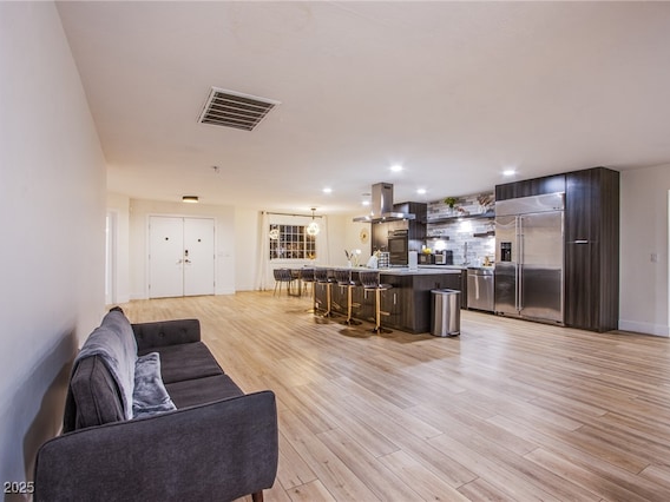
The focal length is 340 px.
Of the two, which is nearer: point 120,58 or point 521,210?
point 120,58

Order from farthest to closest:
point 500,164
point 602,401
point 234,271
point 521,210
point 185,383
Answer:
point 234,271 → point 521,210 → point 500,164 → point 602,401 → point 185,383

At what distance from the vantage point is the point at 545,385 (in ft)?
10.2

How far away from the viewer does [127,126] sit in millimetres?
3790

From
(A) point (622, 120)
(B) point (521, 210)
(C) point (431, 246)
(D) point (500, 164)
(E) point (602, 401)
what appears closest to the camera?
(E) point (602, 401)

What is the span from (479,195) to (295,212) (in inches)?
236

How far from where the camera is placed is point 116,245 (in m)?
8.43

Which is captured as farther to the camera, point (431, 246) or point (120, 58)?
point (431, 246)

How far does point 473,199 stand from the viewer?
791cm

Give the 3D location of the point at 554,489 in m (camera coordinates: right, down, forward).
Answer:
(1.16, 1.26, 1.75)

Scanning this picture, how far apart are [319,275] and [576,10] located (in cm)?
587

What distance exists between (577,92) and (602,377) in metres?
2.74

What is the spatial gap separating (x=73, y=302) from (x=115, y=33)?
1.96 m

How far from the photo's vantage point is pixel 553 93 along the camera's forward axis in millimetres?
2830

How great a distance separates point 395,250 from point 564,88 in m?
6.48

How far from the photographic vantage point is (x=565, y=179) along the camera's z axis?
223 inches

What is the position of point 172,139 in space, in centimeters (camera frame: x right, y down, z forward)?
(-196, -136, 419)

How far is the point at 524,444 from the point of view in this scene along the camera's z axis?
216 centimetres

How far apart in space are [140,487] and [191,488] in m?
0.18

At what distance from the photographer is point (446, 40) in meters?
2.13

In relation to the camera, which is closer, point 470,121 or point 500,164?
point 470,121

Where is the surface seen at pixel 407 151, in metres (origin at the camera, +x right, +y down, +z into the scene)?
(0.98, -1.33, 4.49)

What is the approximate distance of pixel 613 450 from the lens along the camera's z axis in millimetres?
2091
